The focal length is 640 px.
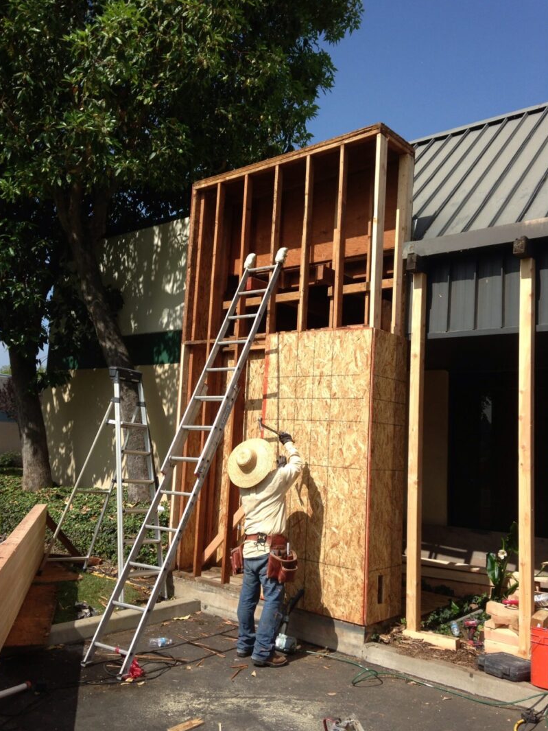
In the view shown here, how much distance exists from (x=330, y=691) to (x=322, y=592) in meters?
1.29

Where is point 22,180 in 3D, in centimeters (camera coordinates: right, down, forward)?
(-416, -307, 1055)

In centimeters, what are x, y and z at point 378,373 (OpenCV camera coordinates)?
(116, 9, 703)

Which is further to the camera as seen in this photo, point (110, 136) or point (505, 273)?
point (110, 136)

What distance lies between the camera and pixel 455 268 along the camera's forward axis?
284 inches

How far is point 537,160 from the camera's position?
8.99m

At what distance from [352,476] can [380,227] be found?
112 inches

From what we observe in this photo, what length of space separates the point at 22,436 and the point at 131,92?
7.36 m

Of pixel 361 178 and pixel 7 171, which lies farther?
pixel 7 171

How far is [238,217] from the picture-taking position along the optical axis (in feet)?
32.1

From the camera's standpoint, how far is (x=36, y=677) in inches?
231

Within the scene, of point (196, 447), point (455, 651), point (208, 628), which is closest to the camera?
point (455, 651)

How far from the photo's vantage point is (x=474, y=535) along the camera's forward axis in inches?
404

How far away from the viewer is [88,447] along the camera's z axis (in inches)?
529

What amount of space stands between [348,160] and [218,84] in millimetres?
4556

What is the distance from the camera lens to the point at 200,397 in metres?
7.78

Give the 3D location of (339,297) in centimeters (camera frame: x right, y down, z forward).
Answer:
(78, -81, 757)

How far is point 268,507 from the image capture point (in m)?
6.74

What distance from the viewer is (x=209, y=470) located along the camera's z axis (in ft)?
28.3

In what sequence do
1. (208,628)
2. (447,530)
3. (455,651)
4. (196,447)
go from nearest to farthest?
(455,651) < (208,628) < (196,447) < (447,530)

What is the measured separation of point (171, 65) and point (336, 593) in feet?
27.4

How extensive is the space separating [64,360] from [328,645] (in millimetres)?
9708

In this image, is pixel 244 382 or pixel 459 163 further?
pixel 459 163
